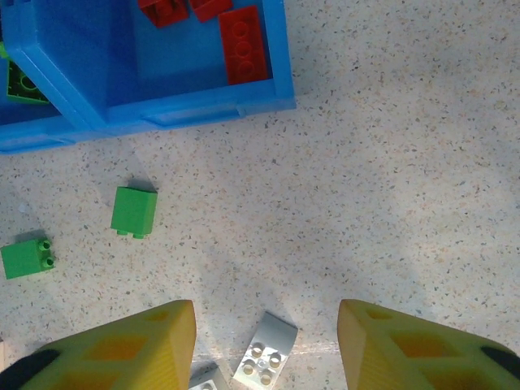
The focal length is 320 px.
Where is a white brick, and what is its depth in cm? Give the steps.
Position in the image: (266, 358)
Opposite edges: (248, 345), (285, 363)
Apparent size = √((285 − 248)² + (363 − 345)²) = 41 px
Physical size ≈ 3.2 cm
Distance from the camera = focal length × physical size / apparent size = 320 × 3.2 / 41 = 25.0 cm
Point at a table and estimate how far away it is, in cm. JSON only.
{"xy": [407, 203], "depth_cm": 25.6}
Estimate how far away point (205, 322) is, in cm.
28.3
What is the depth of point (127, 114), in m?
0.233
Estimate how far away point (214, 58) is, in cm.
27.7
